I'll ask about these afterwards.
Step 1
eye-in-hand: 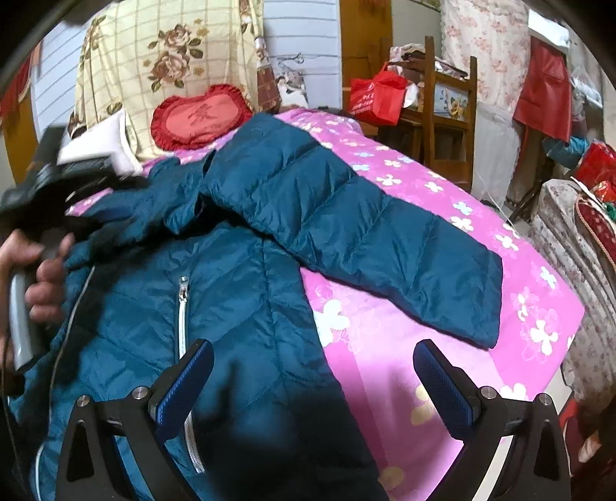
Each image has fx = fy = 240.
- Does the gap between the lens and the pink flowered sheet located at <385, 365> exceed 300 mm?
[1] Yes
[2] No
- 2
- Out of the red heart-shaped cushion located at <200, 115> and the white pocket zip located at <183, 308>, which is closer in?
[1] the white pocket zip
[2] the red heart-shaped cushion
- 1
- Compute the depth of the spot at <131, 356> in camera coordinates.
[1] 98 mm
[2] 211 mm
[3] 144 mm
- 3
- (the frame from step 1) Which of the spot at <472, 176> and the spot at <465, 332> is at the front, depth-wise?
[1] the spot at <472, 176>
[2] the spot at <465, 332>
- 2
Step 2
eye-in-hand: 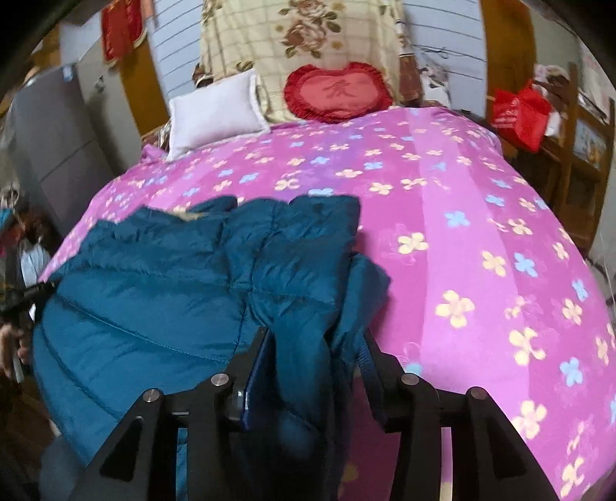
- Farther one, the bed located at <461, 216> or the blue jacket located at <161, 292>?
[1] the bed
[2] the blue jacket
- 1
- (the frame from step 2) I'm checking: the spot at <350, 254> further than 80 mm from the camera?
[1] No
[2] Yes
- 2
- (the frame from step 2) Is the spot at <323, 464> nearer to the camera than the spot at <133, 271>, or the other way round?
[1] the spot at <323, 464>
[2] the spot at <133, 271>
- 1
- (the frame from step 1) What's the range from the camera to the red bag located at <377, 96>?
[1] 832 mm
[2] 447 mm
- 1
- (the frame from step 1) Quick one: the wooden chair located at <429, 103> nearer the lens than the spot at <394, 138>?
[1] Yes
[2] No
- 1
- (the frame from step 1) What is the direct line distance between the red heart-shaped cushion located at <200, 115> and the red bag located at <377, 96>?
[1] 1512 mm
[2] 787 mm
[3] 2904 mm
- 2
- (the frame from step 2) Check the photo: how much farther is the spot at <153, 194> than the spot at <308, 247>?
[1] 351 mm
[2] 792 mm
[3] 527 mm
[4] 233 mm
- 1
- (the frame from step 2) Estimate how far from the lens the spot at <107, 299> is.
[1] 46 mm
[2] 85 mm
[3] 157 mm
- 3
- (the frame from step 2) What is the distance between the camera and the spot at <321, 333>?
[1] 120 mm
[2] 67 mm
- 1
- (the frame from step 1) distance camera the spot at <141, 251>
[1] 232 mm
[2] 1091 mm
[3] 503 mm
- 1
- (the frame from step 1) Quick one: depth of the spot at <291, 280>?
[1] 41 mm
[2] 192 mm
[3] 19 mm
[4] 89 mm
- 2
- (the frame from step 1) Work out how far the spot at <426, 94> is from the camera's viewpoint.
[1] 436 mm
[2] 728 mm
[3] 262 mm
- 2
